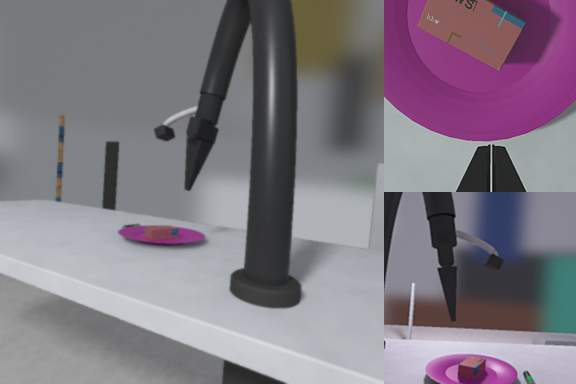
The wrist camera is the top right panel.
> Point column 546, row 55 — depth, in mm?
Roughly 221 millimeters
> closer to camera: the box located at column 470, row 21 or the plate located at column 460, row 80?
The box
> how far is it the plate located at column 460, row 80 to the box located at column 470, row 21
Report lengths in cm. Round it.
Roughly 6 centimeters
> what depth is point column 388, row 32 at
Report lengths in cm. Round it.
Roughly 22 centimeters
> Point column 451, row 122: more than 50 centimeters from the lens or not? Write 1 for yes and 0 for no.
0
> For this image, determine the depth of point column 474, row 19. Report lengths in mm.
Roughly 196 millimeters
